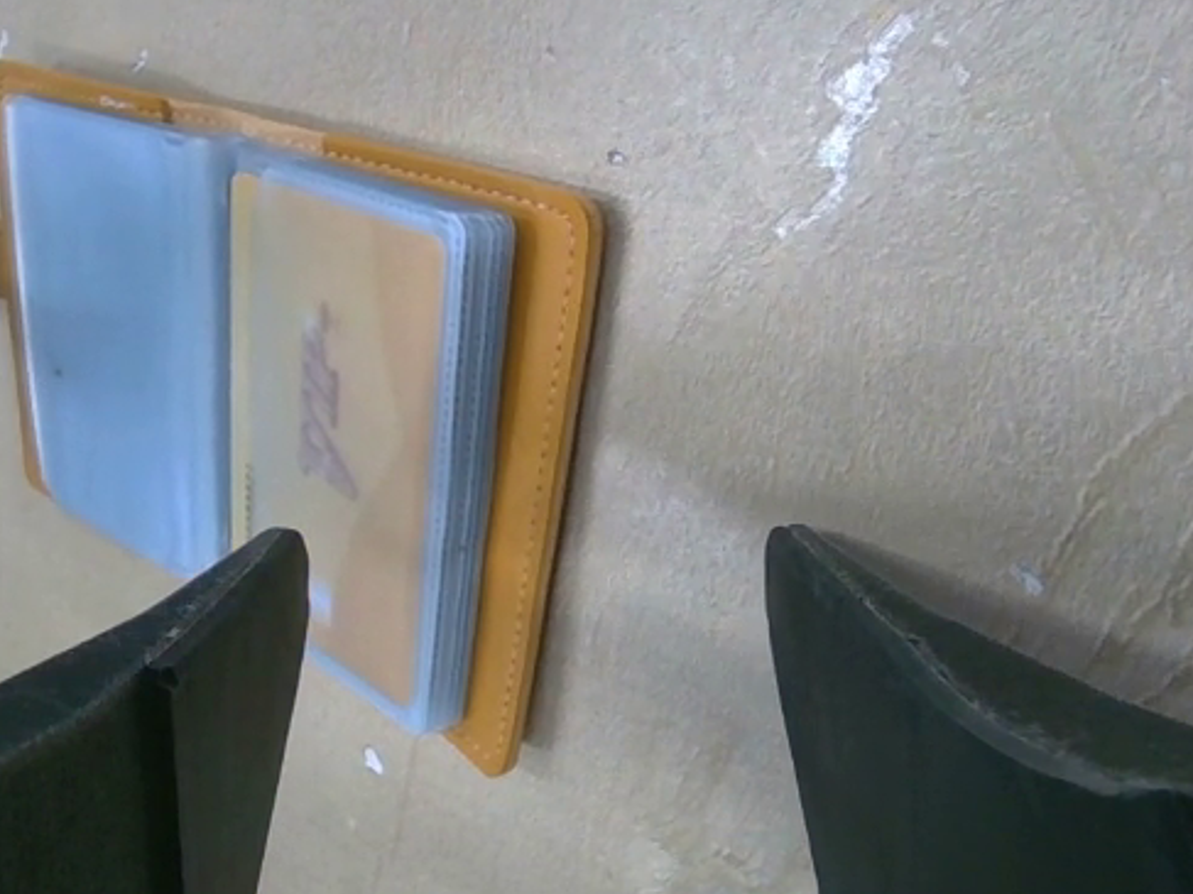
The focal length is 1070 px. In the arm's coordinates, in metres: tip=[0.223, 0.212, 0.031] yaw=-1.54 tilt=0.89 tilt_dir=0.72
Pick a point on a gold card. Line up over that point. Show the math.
Gold card: at (334, 273)
Where the gripper would land: (628, 506)
Gap right in the image: about -0.049 m
Gap up in the image: about 0.035 m
Image right, in the arm's axes = (cos(yaw), sin(yaw)) = (cos(-1.54), sin(-1.54)) = (0.031, -1.000)
Image up, in the arm's axes = (-sin(yaw), cos(yaw)) = (1.000, 0.031)
Move = gap right * image right + gap up * image up = -0.049 * (0.031, -1.000) + 0.035 * (1.000, 0.031) = (0.033, 0.050) m
Target = tip + move = (0.223, 0.212) + (0.033, 0.050) = (0.256, 0.262) m
Distance to move = sqrt(0.033^2 + 0.050^2) = 0.060 m
Lined up to begin with (within 0.02 m)? 0.060 >= 0.02, so no
